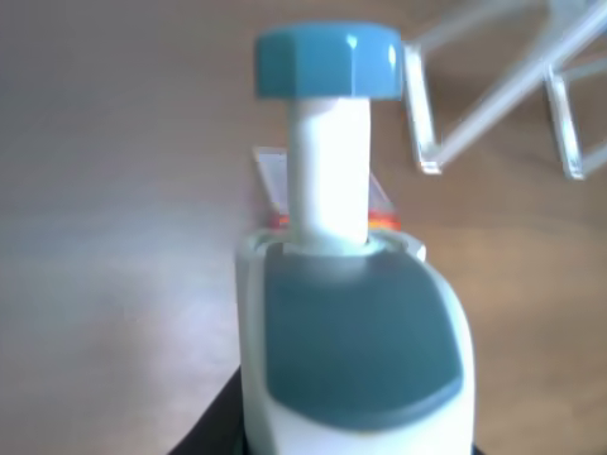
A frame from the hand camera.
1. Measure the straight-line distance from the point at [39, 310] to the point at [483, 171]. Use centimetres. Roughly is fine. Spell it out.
fifty-three centimetres
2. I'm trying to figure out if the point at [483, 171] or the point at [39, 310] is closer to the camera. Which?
the point at [39, 310]
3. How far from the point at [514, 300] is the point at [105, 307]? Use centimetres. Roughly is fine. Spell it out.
forty-nine centimetres
